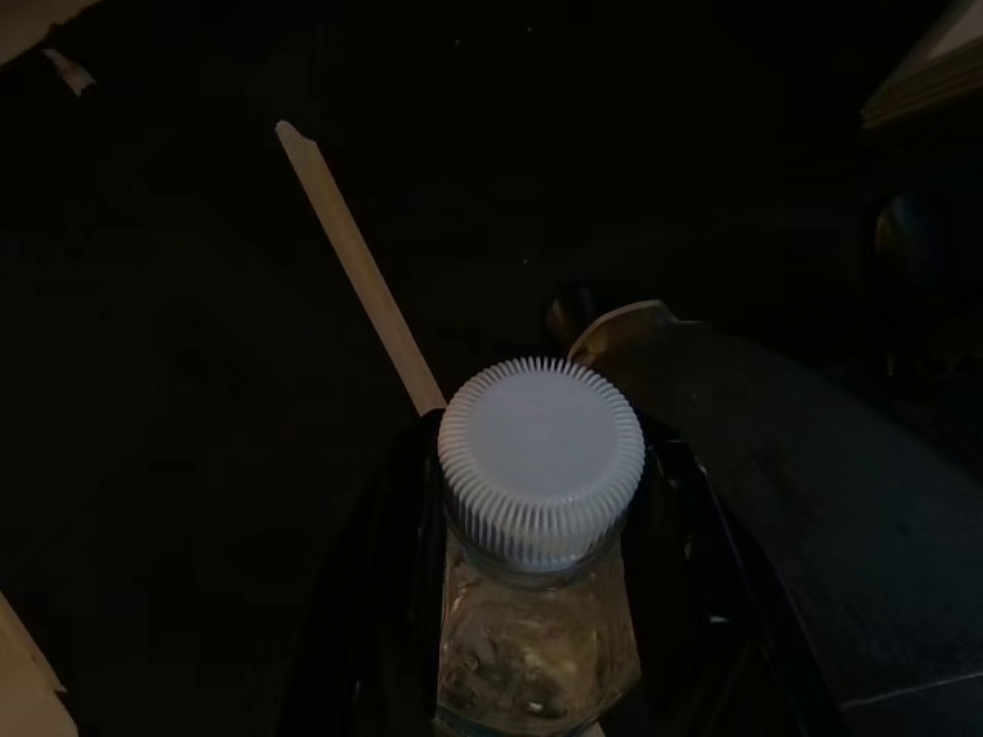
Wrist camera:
<question>What would you say the width of the white cap is?
[A] 0.7 cm
[B] 2.8 cm
[C] 1.4 cm</question>
<answer>B</answer>
<question>How far is the white cap from where the picture was taken?
[A] 8.4 cm
[B] 13.5 cm
[C] 34.8 cm
[D] 21.7 cm</question>
<answer>A</answer>
